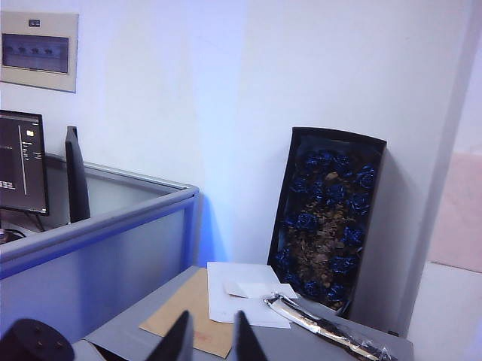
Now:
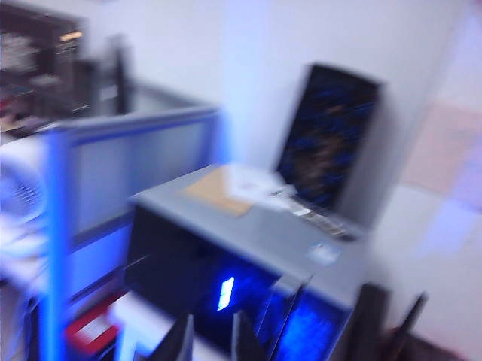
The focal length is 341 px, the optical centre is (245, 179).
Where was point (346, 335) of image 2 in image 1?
out of view
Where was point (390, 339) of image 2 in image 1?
out of view
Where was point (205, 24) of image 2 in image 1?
[170, 106]
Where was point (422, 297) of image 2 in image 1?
out of view
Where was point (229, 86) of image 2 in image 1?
[205, 168]
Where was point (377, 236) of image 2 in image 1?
[416, 337]
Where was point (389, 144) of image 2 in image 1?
[401, 211]
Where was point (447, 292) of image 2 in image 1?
out of view
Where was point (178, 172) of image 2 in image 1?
[154, 279]
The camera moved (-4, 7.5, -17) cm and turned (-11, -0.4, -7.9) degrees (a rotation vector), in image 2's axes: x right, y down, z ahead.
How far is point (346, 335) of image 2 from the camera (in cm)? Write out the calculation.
Match in image 1: out of view, so can't triangulate
Depth by eye: about 83.8 cm
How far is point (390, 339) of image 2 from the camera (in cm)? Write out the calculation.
Match in image 1: out of view, so can't triangulate
Depth by eye: about 78.7 cm
